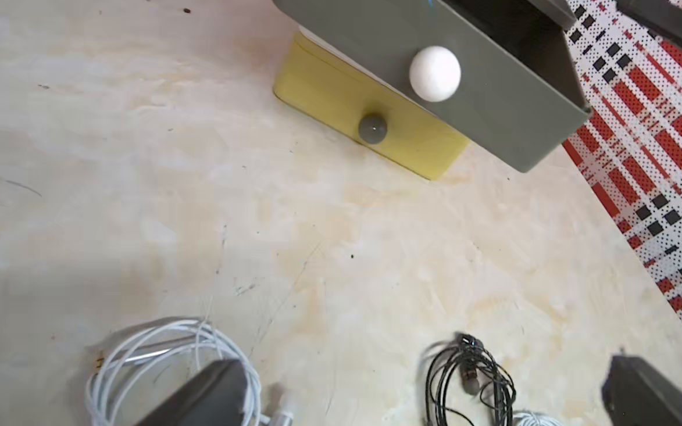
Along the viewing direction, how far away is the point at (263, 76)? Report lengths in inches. That's 16.0in.
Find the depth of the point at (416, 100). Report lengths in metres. I'd estimate 0.232m.
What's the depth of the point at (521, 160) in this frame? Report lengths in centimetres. Somewhere near 24.0cm.
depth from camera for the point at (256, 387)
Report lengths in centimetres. Somewhere near 25.6cm.
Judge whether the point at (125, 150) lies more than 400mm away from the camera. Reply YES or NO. NO.
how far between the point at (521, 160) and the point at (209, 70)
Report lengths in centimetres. roughly 29.0cm
